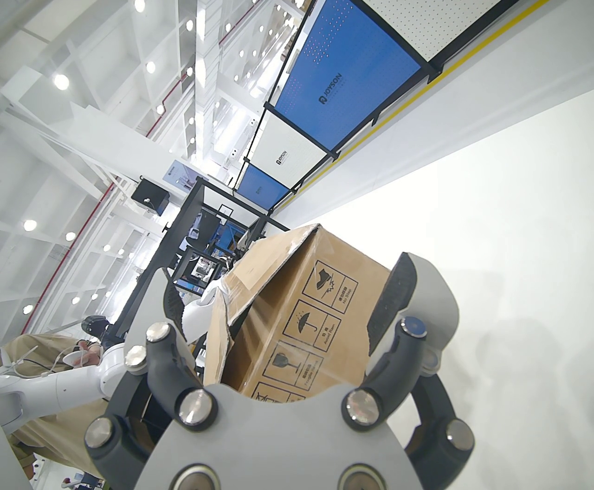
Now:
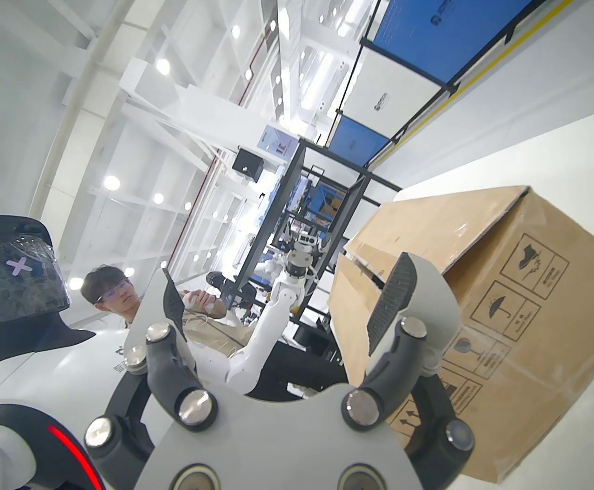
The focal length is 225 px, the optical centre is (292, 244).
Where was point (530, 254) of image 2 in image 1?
[324, 277]
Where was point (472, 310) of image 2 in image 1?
[283, 326]
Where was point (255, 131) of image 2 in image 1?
[162, 164]
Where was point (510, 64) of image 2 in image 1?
[379, 140]
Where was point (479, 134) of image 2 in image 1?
[357, 191]
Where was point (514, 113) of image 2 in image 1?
[380, 176]
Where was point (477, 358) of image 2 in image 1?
[295, 371]
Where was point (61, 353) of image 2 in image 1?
out of view
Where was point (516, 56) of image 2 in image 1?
[382, 135]
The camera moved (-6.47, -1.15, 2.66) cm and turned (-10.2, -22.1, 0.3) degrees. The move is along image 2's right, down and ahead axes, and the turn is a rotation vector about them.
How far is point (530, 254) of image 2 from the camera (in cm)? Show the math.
Same point in image 1: (324, 277)
Lens distortion: too large to triangulate
Depth: about 14.4 cm
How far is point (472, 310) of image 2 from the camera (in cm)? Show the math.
Same point in image 1: (283, 326)
Lens distortion: too large to triangulate
Depth: about 15.5 cm
